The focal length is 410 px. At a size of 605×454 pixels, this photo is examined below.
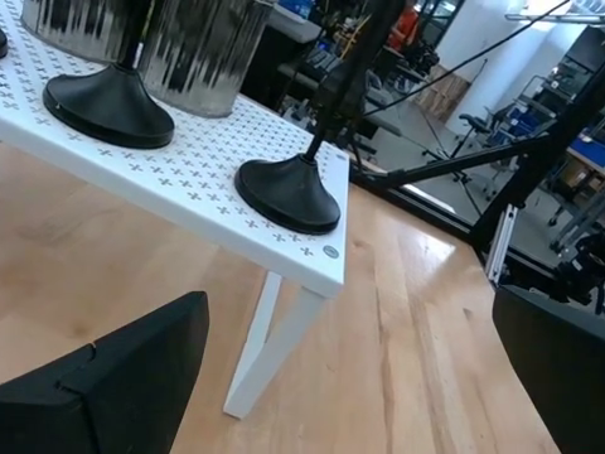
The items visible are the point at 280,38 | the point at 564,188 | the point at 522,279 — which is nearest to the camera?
the point at 522,279

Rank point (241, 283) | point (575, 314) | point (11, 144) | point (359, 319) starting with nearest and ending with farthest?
1. point (575, 314)
2. point (11, 144)
3. point (241, 283)
4. point (359, 319)

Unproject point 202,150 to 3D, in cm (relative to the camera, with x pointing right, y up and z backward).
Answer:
(-6.3, 4.8, -25.9)

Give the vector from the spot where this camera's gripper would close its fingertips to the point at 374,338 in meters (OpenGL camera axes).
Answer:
(0.062, -0.095, -0.308)

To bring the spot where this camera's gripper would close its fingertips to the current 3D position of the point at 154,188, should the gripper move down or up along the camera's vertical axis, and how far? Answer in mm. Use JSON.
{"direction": "up", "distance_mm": 39}

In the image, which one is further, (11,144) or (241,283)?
(241,283)

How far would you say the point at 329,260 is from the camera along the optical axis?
22.0 cm

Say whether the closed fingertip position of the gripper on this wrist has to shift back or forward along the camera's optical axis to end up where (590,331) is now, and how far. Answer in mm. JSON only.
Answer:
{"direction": "back", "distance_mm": 34}

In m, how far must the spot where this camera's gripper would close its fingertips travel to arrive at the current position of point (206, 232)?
0.113

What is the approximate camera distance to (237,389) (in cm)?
26.8

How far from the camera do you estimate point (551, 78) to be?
3.869 m

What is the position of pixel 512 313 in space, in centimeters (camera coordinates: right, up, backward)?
(5.1, -2.1, -9.7)

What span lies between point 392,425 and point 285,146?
24.6 centimetres

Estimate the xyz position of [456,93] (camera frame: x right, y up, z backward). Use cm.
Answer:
(159.0, 136.8, -417.1)

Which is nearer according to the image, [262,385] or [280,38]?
[262,385]

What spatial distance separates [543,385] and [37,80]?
0.277 meters

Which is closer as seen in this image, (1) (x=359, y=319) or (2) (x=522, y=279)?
(1) (x=359, y=319)

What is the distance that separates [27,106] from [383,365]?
0.344 metres

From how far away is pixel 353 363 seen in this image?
1.225 feet

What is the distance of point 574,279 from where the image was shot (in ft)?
2.750

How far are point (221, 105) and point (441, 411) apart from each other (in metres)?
0.333

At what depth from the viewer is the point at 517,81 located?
3.971 m

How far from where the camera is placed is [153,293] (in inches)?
13.08

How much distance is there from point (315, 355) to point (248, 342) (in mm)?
64

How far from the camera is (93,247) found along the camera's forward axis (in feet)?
1.125

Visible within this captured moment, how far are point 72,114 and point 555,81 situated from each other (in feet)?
15.212

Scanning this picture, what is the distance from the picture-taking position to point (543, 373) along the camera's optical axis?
0.280 feet
